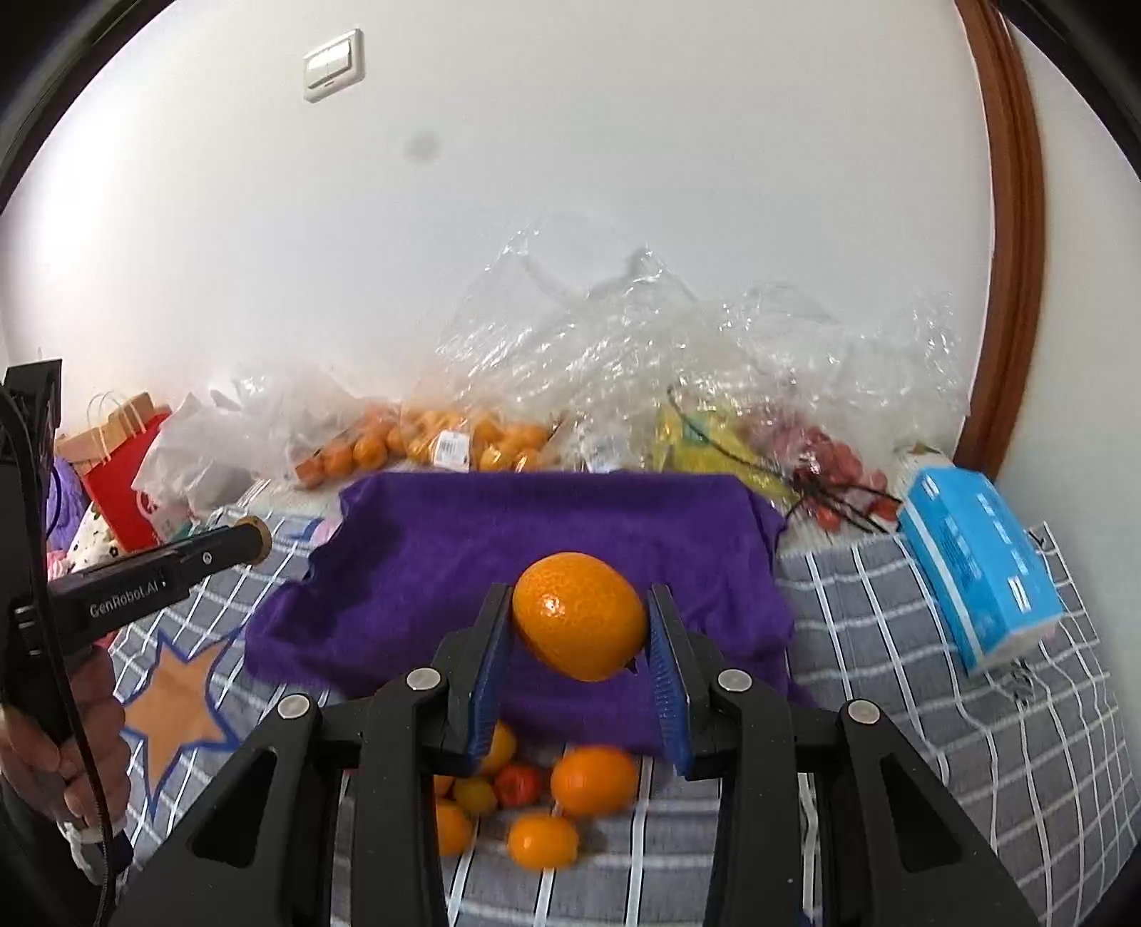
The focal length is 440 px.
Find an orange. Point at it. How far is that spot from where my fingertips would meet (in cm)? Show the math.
Where the fingertips would meet: at (583, 607), depth ≈ 12.9 cm
Orange: at (580, 616), depth ≈ 10.1 cm
Ahead = object depth − fingertip depth = 10.1 − 12.9 = -2.8 cm
Right of the fingertips ≈ -0.1 cm
Down from the fingertips ≈ -0.6 cm
Total distance = √(ahead² + right² + down²) = √((-2.8)² + (-0.1)² + (-0.6)²) = 2.9 cm
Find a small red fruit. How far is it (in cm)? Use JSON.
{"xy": [517, 784], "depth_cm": 17.9}
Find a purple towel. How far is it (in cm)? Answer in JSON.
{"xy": [418, 552], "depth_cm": 34.6}
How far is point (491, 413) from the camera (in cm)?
43.6
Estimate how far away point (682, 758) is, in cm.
6.4
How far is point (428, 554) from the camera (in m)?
0.343
